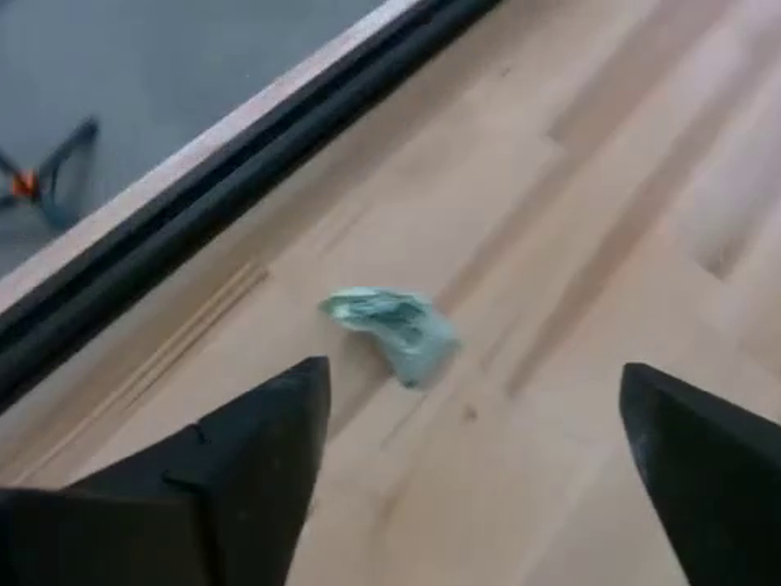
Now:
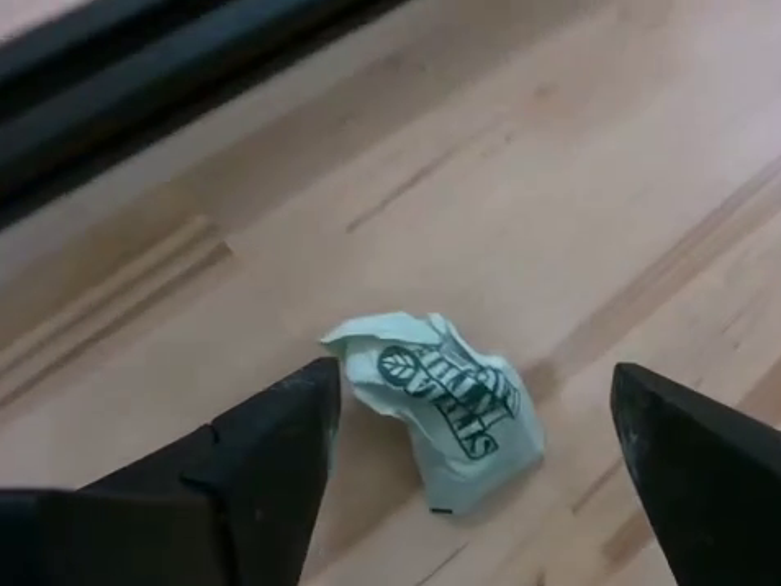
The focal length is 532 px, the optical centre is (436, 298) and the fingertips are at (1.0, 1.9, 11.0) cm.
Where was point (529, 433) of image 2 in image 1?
[447, 331]
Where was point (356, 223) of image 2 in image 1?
[328, 248]
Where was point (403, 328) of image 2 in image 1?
[361, 291]
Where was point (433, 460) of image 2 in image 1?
[393, 350]
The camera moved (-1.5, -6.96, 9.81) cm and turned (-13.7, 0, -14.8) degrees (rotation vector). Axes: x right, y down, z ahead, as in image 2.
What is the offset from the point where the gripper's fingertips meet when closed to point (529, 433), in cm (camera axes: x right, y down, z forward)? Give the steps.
In image 1: (447, 331)
Lens distortion: small
Without the rotation = (447, 331) rotated by (13.7, 0, 14.8) degrees = (455, 206)
Disparity in y = 206 − 433 = -227 px
Pixels from centre = 206 − 298 = -92 px
Depth = (focal length × move down − pixels from centre × move ahead) ÷ disparity = (532 × (-6.96) − (-92) × 9.81) ÷ (-227) = (-3702.72 − (-902.52)) ÷ (-227) = -2800.2 ÷ (-227) = 12.3 cm
Right of the camera = (x − centre x) × depth ÷ focal length = (529 − 436) × 12.3 ÷ 532 = 2.2 cm
Down from the camera = (y − centre y) × depth ÷ focal length = (433 − 298) × 12.3 ÷ 532 = 3.1 cm
Offset = (right, down, depth) − fingertips = (2.2, 3.1, 12.3) − (1.0, 1.9, 11.0) = (1.2, 1.2, 1.3) cm
Between the fingers? maybe
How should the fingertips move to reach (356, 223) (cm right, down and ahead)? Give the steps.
In image 1: (328, 248)
Lens distortion: small
Without the rotation = (328, 248) rotated by (13.7, 0, 14.8) degrees = (356, 87)
Disparity in y = 87 − 223 = -136 px
Pixels from centre = 87 − 298 = -211 px
Depth = (focal length × move down − pixels from centre × move ahead) ÷ disparity = (532 × (-6.96) − (-211) × 9.81) ÷ (-136) = (-3702.72 − (-2069.91)) ÷ (-136) = -1632.81 ÷ (-136) = 12.0 cm
Right of the camera = (x − centre x) × depth ÷ focal length = (356 − 436) × 12.0 ÷ 532 = -1.8 cm
Down from the camera = (y − centre y) × depth ÷ focal length = (223 − 298) × 12.0 ÷ 532 = -1.7 cm
Offset = (right, down, depth) − fingertips = (-1.8, -1.7, 12.0) − (1.0, 1.9, 11.0) = (-2.8, -3.6, 1.0) cm
Between the fingers? no
